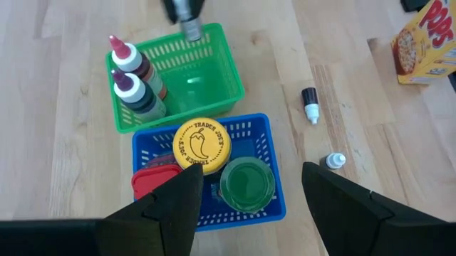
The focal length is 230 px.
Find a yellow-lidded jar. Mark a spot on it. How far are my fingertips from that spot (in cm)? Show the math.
Where the fingertips would meet: at (251, 170), depth ≈ 11.0 cm
Yellow-lidded jar: at (201, 144), depth ≈ 19.5 cm
Forward = object depth - fingertip depth = 19.5 - 11.0 = 8.5 cm
Right of the fingertips ≈ -3.4 cm
Down from the fingertips ≈ -0.7 cm
Total distance = √(forward² + right² + down²) = √(8.5² + (-3.4)² + (-0.7)²) = 9.2 cm
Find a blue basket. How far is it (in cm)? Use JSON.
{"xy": [265, 128], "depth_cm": 25.4}
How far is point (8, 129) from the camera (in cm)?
32.3
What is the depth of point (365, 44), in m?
0.340
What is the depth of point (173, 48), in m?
0.304
